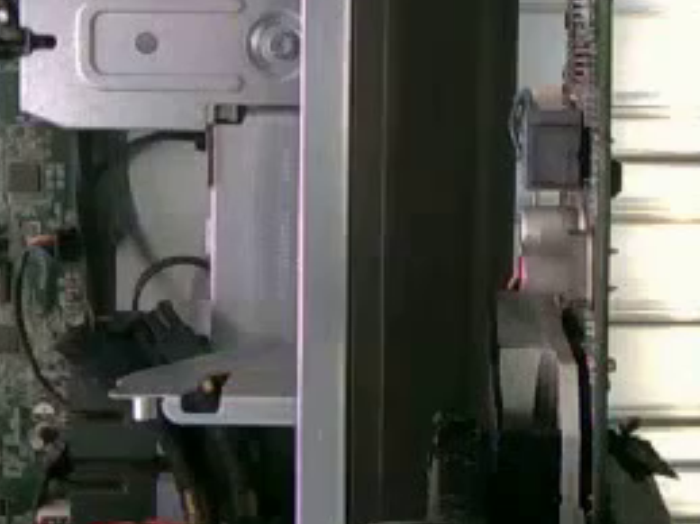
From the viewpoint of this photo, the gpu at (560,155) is 142 millimeters away.
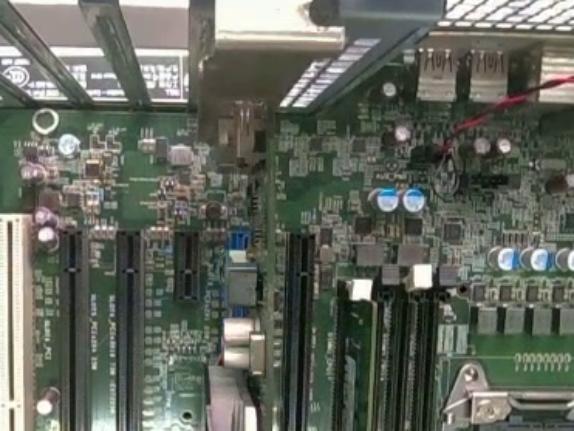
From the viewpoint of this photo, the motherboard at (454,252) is 236 millimeters away.
